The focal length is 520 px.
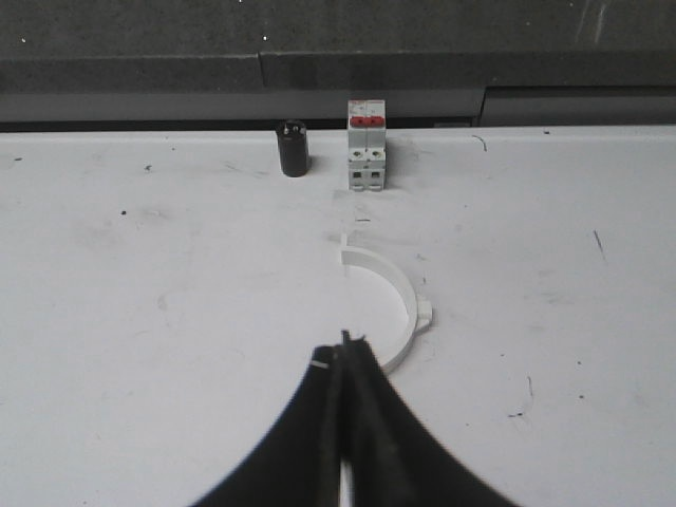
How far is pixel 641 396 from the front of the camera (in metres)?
0.373

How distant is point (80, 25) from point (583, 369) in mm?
578

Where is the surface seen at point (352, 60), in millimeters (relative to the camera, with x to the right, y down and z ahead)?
(17, -175, 507)

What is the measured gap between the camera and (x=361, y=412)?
0.084 metres

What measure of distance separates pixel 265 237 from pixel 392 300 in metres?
0.134

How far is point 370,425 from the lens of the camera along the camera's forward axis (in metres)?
0.080

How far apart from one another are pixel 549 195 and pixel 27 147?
55.1 centimetres

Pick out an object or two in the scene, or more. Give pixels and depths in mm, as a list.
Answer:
- breaker (367,146): 488 mm

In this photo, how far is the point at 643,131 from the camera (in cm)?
54.9

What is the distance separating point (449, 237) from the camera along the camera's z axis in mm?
473

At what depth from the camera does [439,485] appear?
0.064 meters

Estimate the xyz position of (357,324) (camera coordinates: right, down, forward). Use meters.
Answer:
(0.018, 0.068, 0.421)

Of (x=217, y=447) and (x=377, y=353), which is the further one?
(x=377, y=353)

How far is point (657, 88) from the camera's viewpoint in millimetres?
532

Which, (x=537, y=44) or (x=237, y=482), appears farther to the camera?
(x=537, y=44)

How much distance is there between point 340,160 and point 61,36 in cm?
31.4

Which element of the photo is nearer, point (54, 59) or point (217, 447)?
point (217, 447)

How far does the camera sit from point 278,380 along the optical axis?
394mm
